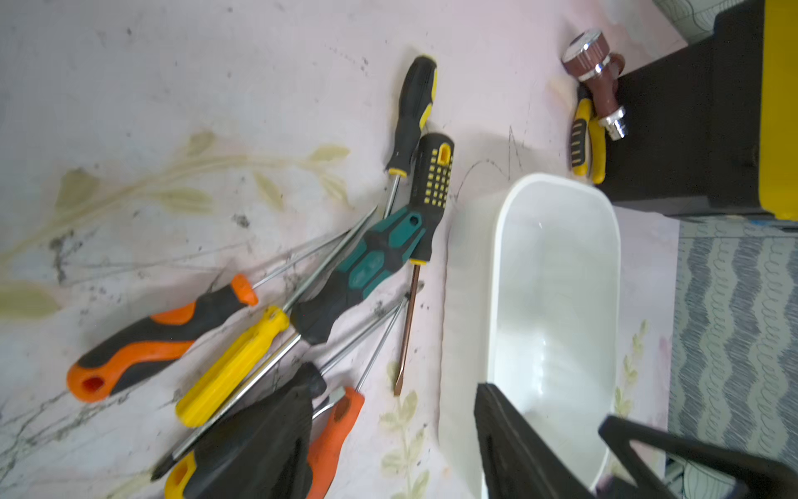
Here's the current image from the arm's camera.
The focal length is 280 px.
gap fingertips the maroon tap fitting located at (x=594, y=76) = 14.7 inches
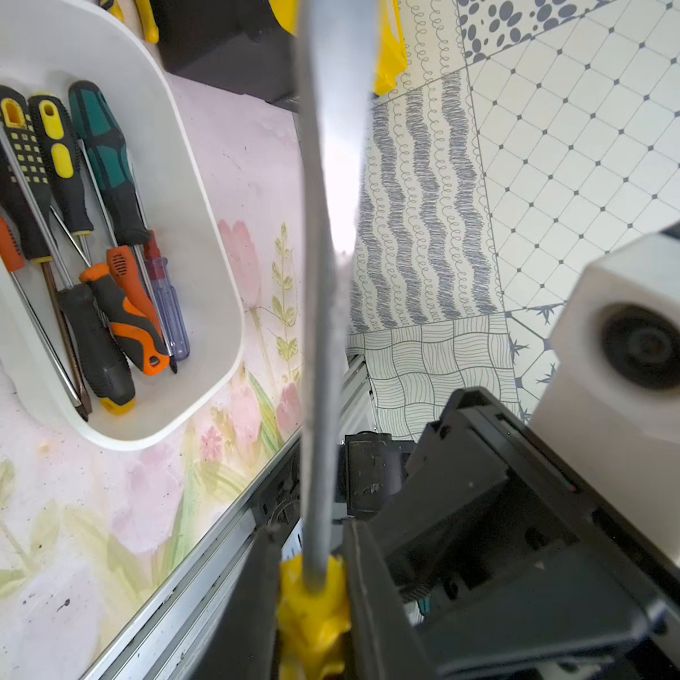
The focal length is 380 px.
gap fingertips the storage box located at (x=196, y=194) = 10.7 inches
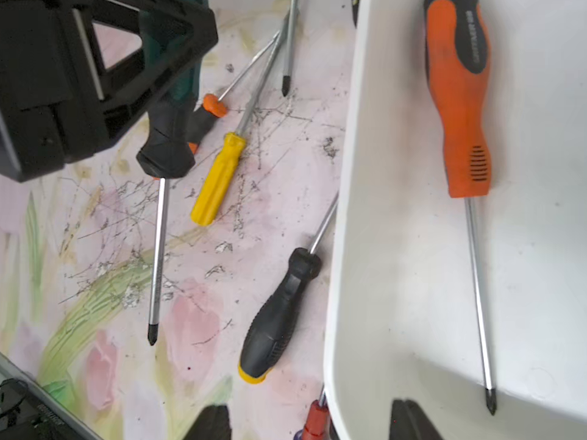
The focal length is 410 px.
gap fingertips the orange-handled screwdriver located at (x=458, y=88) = 6.2 inches
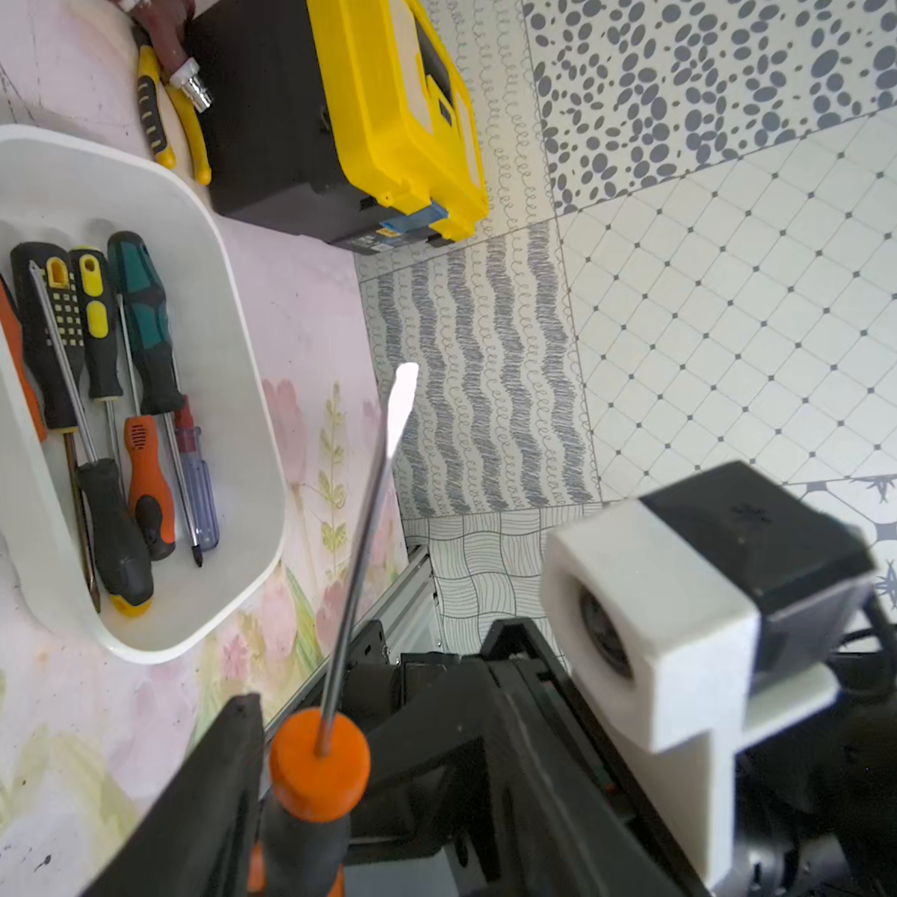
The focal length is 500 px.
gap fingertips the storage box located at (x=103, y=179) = 11.8 inches
